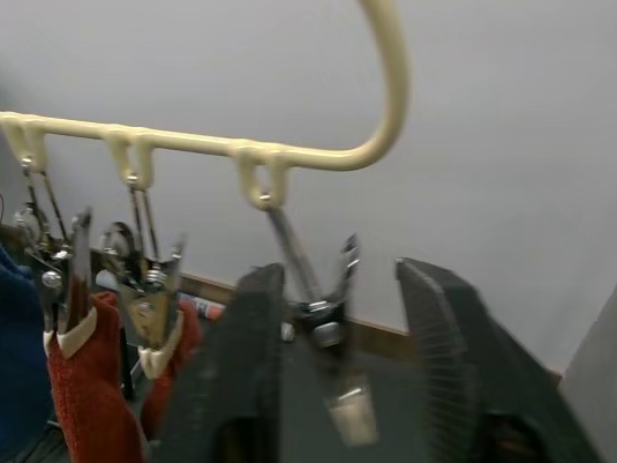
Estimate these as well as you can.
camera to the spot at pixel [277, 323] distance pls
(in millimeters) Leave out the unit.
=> 78
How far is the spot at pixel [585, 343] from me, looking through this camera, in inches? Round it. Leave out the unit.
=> 32
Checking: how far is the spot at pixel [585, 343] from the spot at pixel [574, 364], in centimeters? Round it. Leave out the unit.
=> 5
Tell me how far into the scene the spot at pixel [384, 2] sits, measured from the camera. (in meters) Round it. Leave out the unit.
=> 0.13
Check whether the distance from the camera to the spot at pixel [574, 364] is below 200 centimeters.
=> Yes.
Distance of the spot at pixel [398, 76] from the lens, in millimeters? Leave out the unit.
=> 140
